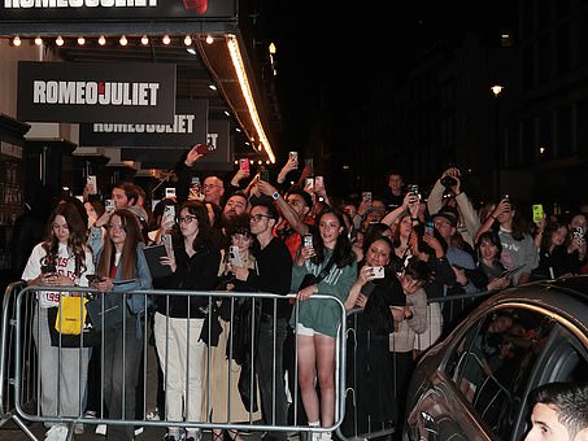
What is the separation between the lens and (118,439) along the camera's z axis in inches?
306

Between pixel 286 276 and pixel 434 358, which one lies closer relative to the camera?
pixel 434 358

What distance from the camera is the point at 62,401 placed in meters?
8.02

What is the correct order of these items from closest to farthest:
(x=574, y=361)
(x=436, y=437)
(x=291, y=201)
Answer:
(x=574, y=361)
(x=436, y=437)
(x=291, y=201)

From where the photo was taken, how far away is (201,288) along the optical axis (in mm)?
8045

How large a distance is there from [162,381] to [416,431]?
3818 millimetres

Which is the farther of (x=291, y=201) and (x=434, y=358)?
(x=291, y=201)

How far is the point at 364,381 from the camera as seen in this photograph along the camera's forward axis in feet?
25.1

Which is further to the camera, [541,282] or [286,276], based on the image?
[286,276]

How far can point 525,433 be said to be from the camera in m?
3.80

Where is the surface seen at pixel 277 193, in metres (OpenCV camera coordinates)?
(-0.16, -0.25, 9.50)

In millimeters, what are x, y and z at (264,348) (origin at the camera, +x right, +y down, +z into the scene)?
(-234, 1001, 7908)

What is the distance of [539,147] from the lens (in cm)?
5899

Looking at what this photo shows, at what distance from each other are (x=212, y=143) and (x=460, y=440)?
50.1 ft

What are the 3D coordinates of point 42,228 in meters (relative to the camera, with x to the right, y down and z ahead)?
(-2.84, 0.10, 11.30)

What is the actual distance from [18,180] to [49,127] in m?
2.50

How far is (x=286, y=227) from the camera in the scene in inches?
433

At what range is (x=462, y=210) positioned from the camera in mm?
11848

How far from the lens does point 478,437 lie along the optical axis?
4.06 metres

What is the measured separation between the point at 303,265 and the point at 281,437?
4.50ft

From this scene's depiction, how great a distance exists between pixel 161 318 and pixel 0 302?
4.14 m

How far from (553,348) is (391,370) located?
425 centimetres

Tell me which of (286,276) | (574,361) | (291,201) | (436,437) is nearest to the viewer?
(574,361)
